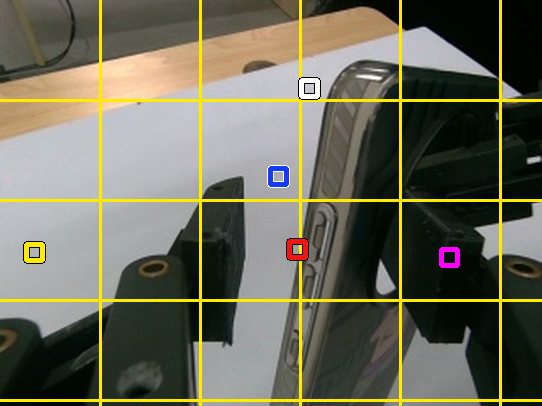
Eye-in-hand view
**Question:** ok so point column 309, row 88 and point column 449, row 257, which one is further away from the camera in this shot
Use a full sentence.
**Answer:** Of point column 309, row 88 and point column 449, row 257, the more distant from the viewpoint is point column 309, row 88.

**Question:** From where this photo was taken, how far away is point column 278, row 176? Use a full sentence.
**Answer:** Seen from the camera, point column 278, row 176 lies at a depth of 0.303 metres.

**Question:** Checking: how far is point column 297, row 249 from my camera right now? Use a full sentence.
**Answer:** The picture puts point column 297, row 249 at a depth of 0.266 metres.

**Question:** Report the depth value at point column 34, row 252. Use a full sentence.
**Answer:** The camera sees point column 34, row 252 at a depth of 0.239 metres.

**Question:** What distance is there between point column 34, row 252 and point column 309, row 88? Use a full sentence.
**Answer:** As the crow flies, point column 34, row 252 to point column 309, row 88 is 0.282 metres.

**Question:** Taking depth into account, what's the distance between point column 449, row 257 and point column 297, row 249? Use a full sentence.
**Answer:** Taking depth into account, point column 449, row 257 and point column 297, row 249 are 0.199 metres apart.

